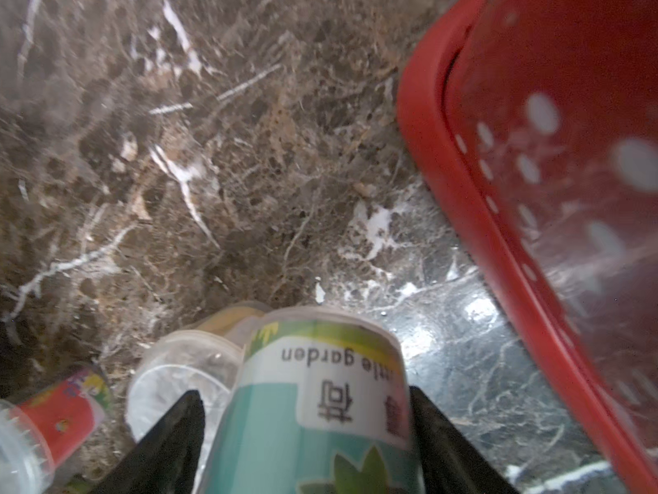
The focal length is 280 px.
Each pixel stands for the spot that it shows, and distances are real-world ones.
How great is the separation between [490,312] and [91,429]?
0.29 meters

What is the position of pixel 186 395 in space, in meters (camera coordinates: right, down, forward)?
(-0.045, 0.044, 0.083)

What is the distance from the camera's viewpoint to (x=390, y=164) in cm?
13.9

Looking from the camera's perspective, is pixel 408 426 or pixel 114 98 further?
pixel 114 98

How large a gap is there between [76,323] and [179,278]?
0.383 feet

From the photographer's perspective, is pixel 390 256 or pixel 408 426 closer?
pixel 408 426

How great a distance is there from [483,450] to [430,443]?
0.12 m

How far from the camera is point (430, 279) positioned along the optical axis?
0.485 ft

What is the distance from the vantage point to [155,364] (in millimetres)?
113

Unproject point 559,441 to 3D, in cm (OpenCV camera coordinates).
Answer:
(11.7, 9.3, 15.4)

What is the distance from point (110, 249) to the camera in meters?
0.18

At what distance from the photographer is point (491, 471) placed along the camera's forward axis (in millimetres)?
65

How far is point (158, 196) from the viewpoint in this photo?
0.547 feet

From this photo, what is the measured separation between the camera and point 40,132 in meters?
0.17

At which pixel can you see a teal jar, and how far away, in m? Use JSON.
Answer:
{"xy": [284, 428], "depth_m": 0.061}

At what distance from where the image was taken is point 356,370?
70mm

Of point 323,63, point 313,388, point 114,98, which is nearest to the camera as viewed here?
point 313,388

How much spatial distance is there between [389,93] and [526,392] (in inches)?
6.09
